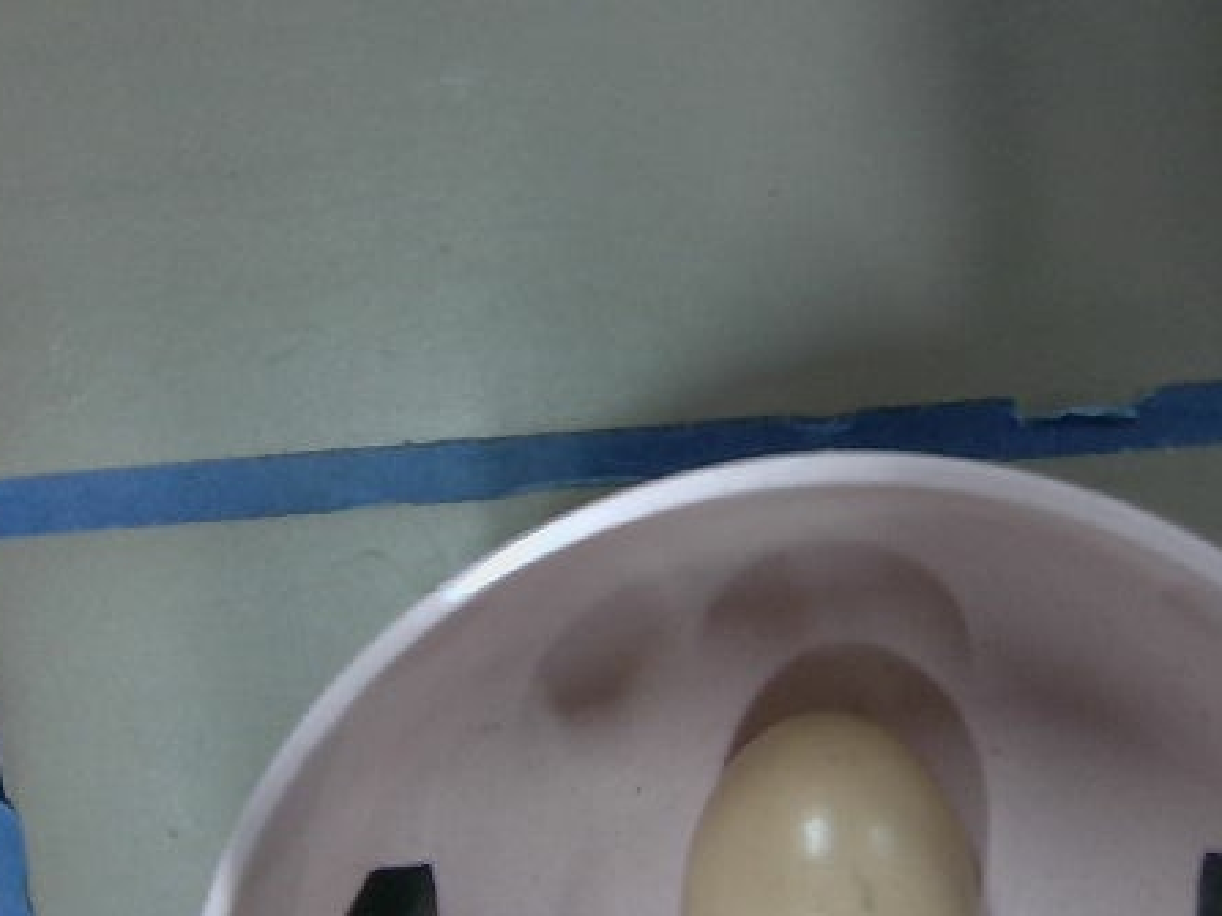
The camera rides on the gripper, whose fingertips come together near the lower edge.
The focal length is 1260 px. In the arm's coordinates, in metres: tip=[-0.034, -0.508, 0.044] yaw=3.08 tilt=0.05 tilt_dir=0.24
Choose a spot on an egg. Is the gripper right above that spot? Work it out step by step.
Egg: pixel (832, 900)
Where the gripper would land: (804, 849)
Gap right in the picture ≈ 0.004 m
Gap up in the picture ≈ -0.007 m
Picture right, in the arm's axes = (cos(yaw), sin(yaw)) = (cos(3.08), sin(3.08)) = (-0.998, 0.062)
Picture up, in the arm's axes = (-sin(yaw), cos(yaw)) = (-0.062, -0.998)
Move = gap right × picture right + gap up × picture up = 0.004 × (-0.998, 0.062) + (-0.007) × (-0.062, -0.998) = (-0.004, 0.007) m
Goal = tip + move = (-0.034, -0.508) + (-0.004, 0.007) = (-0.038, -0.501) m
Distance to move = √((-0.004)² + 0.007²) = 0.008 m
Lined up (within 0.02 m)? 0.008 < 0.02, so yes
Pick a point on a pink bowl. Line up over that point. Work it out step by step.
Pink bowl: pixel (1124, 709)
Where the gripper would land: (804, 849)
Gap right in the picture ≈ 0.046 m
Gap up in the picture ≈ 0.016 m
Picture right, in the arm's axes = (cos(yaw), sin(yaw)) = (cos(3.08), sin(3.08)) = (-0.998, 0.062)
Picture up, in the arm's axes = (-sin(yaw), cos(yaw)) = (-0.062, -0.998)
Move = gap right × picture right + gap up × picture up = 0.046 × (-0.998, 0.062) + 0.016 × (-0.062, -0.998) = (-0.047, -0.013) m
Goal = tip + move = (-0.034, -0.508) + (-0.047, -0.013) = (-0.081, -0.521) m
Distance to move = √((-0.047)² + (-0.013)²) = 0.049 m
Lined up already (within 0.02 m)? 0.049 ≥ 0.02, so no
